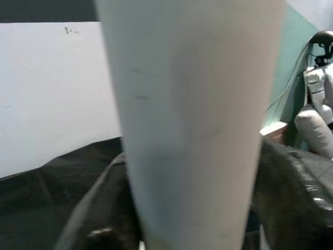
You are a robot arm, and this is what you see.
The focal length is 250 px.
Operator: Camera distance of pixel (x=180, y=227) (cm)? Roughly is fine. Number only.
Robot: 6
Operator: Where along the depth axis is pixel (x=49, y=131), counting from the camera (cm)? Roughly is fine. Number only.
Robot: 54
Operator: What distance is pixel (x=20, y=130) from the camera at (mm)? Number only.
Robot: 507
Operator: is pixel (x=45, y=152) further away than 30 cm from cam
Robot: Yes
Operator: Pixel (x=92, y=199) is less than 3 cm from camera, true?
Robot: No
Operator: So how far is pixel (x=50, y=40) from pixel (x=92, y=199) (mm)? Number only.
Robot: 502
